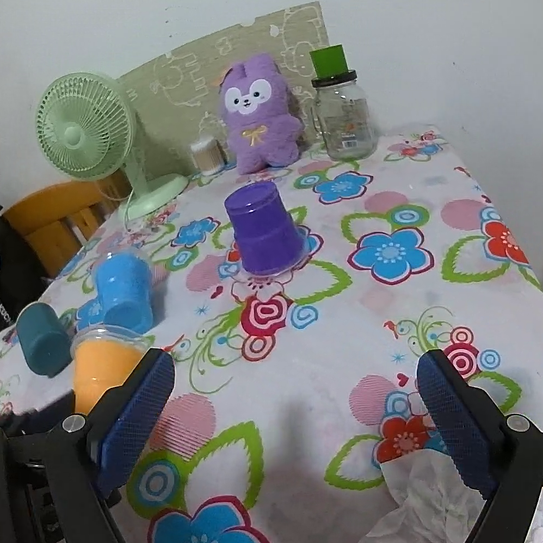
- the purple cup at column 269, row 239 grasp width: 5.8 cm.
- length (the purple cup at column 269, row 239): 9.2 cm.
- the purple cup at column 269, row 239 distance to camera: 31.2 cm.
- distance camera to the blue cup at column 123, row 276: 31.3 cm.
